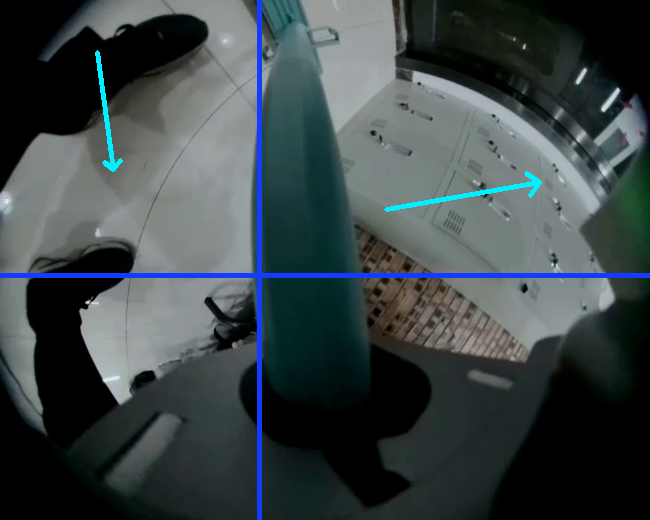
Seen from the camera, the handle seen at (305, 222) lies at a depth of 74mm.
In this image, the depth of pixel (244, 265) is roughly 597mm.
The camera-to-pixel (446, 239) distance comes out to 404mm.
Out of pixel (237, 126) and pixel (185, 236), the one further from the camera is pixel (185, 236).
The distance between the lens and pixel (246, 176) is 385mm.
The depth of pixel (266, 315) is 71mm.
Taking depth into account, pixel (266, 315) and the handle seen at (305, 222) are 50mm apart.
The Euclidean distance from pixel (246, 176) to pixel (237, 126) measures 141mm.
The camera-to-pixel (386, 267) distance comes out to 835mm.
